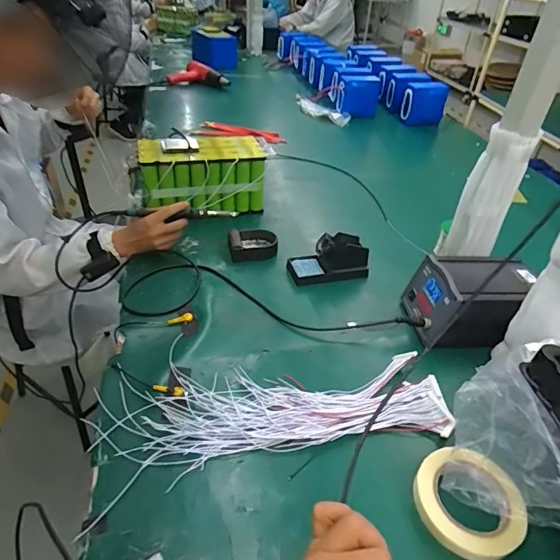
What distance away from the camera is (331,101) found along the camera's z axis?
172.4 centimetres

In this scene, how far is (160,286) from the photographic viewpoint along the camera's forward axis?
76.5 cm

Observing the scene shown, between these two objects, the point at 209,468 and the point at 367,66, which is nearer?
the point at 209,468

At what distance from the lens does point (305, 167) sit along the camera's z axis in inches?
49.96

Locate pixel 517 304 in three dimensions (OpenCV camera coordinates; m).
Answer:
(0.354, 0.036, 0.624)

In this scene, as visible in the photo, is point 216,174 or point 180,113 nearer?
point 216,174

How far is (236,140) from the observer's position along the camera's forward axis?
1.014 m

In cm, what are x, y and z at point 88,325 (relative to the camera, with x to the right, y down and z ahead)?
(-43.7, 10.4, 95.7)

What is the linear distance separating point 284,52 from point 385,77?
0.768 m

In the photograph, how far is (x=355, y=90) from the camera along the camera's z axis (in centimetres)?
158.8

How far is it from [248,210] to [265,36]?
6.503 ft

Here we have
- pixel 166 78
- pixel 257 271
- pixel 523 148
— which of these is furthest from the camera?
pixel 166 78

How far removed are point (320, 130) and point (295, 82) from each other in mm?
452

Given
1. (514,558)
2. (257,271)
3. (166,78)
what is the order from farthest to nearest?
(166,78)
(257,271)
(514,558)

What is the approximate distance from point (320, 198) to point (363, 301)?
0.394m

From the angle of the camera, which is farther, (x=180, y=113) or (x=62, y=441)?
(x=180, y=113)

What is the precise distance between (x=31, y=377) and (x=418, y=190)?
166.2 centimetres

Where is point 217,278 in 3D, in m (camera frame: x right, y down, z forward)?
(-0.120, -0.003, 0.805)

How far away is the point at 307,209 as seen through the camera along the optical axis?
1.061 meters

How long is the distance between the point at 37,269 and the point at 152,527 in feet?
1.838

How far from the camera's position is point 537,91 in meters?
0.582

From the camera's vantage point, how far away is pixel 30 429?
131.1cm

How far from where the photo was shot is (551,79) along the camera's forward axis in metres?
0.570
